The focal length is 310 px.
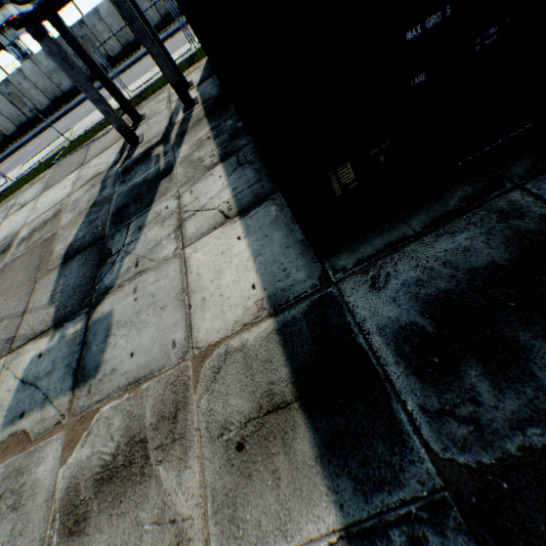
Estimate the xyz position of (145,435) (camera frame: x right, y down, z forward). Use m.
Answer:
(-1.41, 1.77, 3.47)

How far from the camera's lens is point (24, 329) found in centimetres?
608

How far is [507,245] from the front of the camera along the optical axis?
288 cm

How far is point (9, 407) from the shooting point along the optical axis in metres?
4.87

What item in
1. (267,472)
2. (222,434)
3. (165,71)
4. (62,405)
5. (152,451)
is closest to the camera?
(267,472)

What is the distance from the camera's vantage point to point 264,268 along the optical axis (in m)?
4.09

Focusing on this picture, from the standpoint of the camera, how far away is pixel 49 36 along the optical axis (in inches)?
297

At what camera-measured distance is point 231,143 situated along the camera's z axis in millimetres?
6676

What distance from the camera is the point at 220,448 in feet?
9.89

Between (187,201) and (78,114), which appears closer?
(187,201)

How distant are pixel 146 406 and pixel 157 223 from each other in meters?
3.61

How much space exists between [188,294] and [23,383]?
324cm

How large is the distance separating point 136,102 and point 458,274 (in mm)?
15038

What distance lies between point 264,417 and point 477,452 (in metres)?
1.67

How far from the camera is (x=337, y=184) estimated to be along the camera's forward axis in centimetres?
308

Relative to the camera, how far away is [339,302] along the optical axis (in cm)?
332

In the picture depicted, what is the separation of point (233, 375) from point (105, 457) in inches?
69.2

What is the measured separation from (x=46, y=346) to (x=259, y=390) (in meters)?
4.40

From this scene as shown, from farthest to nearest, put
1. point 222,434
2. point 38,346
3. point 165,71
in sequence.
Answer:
point 165,71 > point 38,346 > point 222,434

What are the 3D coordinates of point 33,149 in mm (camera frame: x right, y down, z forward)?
(-15855, -8160, 20013)

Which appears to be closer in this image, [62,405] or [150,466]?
[150,466]

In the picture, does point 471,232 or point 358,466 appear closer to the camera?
point 358,466

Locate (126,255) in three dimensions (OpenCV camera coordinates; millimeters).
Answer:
(-2824, -346, 5934)
